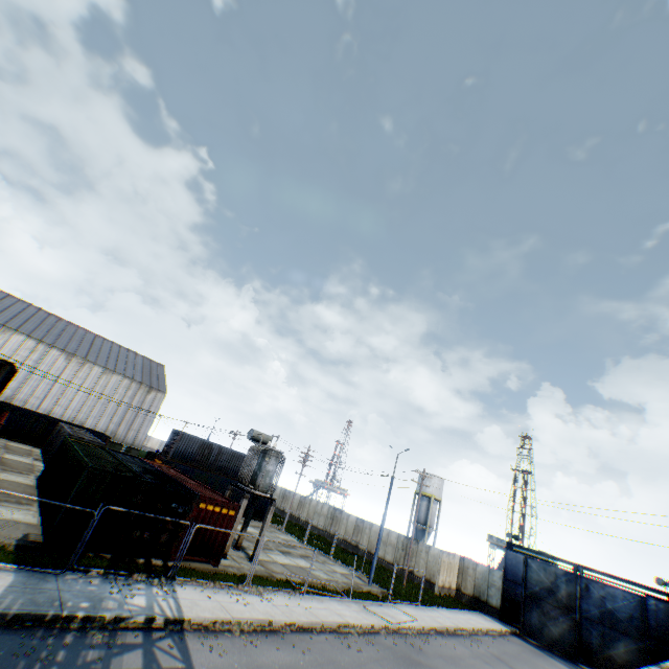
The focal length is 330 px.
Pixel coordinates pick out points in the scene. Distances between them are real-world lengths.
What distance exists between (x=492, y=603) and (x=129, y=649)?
32.2 metres

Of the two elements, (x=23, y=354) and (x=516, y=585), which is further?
(x=23, y=354)

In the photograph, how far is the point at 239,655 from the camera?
10.6 metres

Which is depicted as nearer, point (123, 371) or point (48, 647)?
point (48, 647)

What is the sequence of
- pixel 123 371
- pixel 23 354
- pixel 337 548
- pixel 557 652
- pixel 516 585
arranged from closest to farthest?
pixel 557 652, pixel 516 585, pixel 337 548, pixel 23 354, pixel 123 371

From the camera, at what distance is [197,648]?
10.2 meters

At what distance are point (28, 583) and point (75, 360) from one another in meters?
49.3

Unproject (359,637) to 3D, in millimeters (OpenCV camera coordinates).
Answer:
(1120, 13804, 15258)

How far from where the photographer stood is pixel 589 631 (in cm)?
2497

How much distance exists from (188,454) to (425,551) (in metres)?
25.8

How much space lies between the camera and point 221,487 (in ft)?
113

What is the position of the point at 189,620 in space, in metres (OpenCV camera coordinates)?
(-4.92, 9.72, 11.38)

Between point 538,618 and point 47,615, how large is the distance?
3402 centimetres

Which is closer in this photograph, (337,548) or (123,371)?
(337,548)

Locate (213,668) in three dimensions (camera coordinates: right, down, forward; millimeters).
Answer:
(-3432, 9493, 9508)

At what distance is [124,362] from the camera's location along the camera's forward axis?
58.1 metres

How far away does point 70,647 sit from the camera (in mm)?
8391

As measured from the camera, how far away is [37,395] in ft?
149

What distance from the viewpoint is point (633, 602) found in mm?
24203

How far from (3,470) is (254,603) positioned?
19.5 m

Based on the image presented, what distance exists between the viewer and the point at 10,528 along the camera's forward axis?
13500 mm

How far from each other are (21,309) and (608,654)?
7800cm

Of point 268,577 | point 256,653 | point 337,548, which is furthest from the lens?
point 337,548
